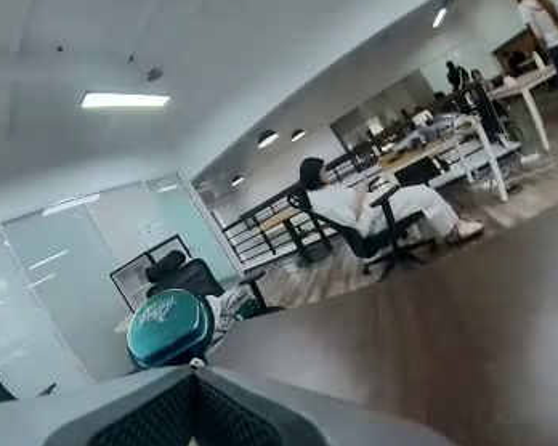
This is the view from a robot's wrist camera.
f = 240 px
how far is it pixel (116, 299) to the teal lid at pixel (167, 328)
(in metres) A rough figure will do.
2.9 meters

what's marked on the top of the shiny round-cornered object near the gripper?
pale script-style lettering

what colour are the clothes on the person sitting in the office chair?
The seated person is wearing white.

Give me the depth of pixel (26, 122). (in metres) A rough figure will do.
1.9 meters

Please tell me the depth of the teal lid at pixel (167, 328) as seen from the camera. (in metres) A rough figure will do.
0.2 meters

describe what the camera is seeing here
A tilted view of an office with a person sitting in a swivel chair, desks, glass panels and a shiny teal object just beyond the gripper.

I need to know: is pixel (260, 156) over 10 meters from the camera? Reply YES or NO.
NO

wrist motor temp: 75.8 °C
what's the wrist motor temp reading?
The wrist motor temperature is 75.8 °C.

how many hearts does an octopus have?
An octopus has three hearts.

